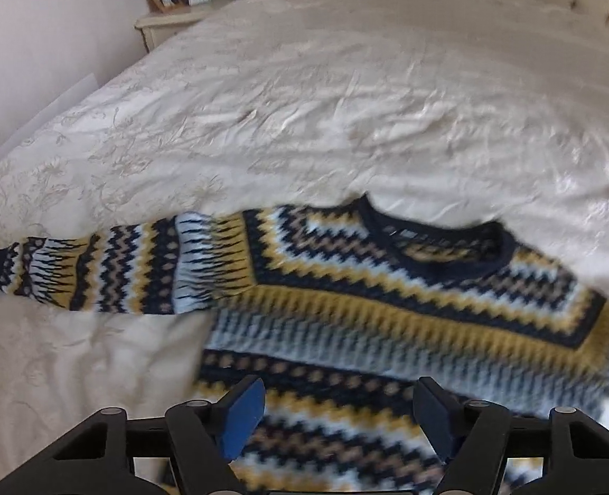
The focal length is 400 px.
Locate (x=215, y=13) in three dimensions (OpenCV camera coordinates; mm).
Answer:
(-309, -783, 1119)

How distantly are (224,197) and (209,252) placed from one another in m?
0.10

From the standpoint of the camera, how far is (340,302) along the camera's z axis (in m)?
0.39

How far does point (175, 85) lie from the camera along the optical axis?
0.76 meters

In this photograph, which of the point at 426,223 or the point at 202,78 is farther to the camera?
the point at 202,78

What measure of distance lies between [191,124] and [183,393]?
0.47 meters

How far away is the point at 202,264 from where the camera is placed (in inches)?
16.94

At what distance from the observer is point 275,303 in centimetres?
39.2

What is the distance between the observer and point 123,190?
0.53 meters

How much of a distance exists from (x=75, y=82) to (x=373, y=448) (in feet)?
5.75

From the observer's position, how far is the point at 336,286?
0.40 metres

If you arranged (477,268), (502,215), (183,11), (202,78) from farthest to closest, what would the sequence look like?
(183,11) > (202,78) > (502,215) > (477,268)

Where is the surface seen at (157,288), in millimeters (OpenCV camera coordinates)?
(-163, 42, 413)

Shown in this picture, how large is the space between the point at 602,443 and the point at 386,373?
0.28 metres

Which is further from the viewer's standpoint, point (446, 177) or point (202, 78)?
point (202, 78)

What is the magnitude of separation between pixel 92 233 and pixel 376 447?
17.42 inches

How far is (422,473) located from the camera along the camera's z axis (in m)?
0.27

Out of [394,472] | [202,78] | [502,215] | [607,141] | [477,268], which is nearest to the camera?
[394,472]

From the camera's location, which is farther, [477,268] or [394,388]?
[477,268]

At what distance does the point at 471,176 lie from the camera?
510 mm

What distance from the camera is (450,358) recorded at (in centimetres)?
33.4

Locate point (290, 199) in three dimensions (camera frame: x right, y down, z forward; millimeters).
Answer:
(-18, -61, 492)

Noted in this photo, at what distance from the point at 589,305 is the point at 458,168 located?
0.26 meters
